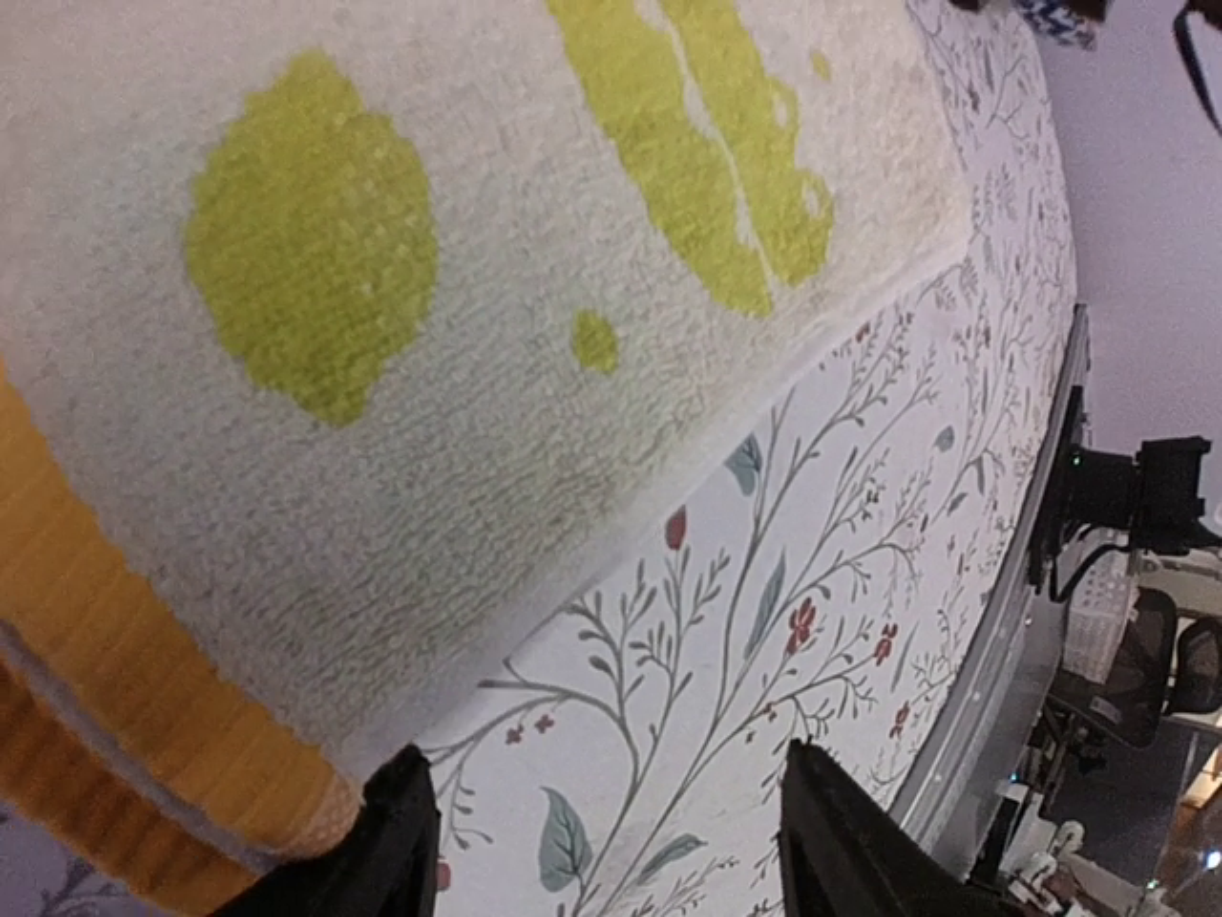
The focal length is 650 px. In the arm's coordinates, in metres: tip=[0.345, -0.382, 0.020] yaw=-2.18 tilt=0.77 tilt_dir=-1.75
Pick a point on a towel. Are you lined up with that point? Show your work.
Towel: pixel (478, 287)
Where the gripper would land if it went straight down: (527, 723)
Gap right in the picture ≈ -0.008 m
Gap up in the picture ≈ 0.074 m
Picture right, in the arm's axes = (cos(yaw), sin(yaw)) = (cos(-2.18), sin(-2.18)) = (-0.572, -0.820)
Picture up, in the arm's axes = (-sin(yaw), cos(yaw)) = (0.820, -0.572)
Move = gap right · picture right + gap up · picture up = -0.008 · (-0.572, -0.820) + 0.074 · (0.820, -0.572) = (0.065, -0.036) m
New position = tip + move = (0.345, -0.382) + (0.065, -0.036) = (0.410, -0.418) m
Length of the move = √(0.065² + (-0.036)²) = 0.074 m
Lined up (within 0.02 m)? 0.074 ≥ 0.02, so no
